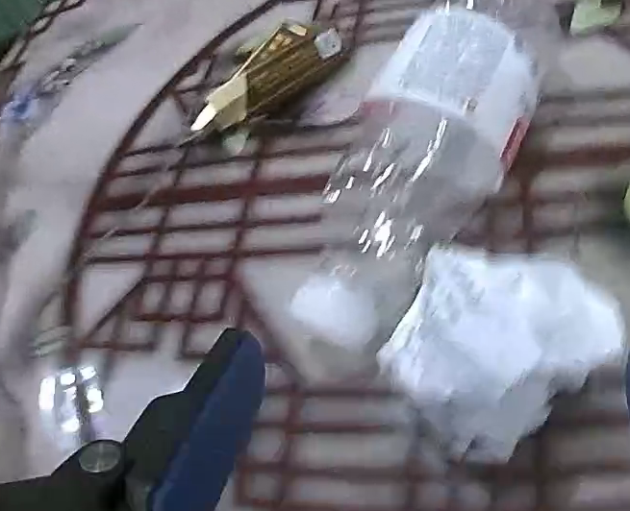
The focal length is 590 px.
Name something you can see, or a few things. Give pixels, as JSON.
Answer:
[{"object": "white paper ball", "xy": [504, 351]}]

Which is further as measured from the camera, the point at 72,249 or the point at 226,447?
the point at 72,249

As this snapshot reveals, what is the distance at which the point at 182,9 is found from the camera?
427mm

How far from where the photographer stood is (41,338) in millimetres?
293

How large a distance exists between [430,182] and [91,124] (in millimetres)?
271

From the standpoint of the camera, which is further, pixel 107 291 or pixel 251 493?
pixel 107 291

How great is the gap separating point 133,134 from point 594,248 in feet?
0.90

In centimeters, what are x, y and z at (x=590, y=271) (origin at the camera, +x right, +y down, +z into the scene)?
(10.3, 0.8, 20.8)

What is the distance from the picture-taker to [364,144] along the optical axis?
8.81 inches

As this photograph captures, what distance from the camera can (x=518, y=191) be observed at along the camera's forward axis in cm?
23.8

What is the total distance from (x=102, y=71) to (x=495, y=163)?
1.070ft

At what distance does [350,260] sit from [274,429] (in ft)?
0.24

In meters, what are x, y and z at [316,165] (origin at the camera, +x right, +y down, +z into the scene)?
(0.001, -0.043, 0.286)

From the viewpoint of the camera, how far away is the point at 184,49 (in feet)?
1.28

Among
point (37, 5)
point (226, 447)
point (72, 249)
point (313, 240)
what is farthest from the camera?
point (37, 5)

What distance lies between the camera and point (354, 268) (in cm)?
21.2

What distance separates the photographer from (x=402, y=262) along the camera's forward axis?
0.20 metres

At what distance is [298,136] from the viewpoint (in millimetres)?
302
